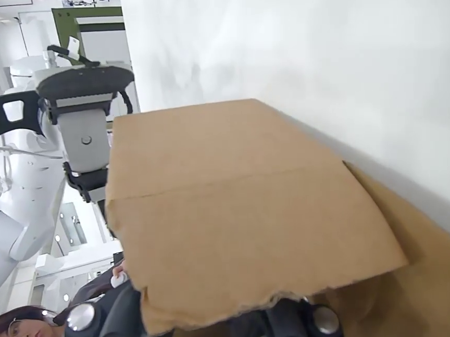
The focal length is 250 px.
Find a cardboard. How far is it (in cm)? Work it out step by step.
Location: (229, 211)
Edge pixels: (116, 235), (346, 167)
Apparent span = √((346 - 116)² + (235 - 167)²) = 240 px
Real span ≈ 7.3 cm
Distance = focal length × real span / apparent span = 250 × 7.3 / 240 = 7.6 cm
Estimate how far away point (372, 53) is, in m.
0.072
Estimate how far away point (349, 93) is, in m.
0.084
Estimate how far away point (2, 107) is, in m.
0.214
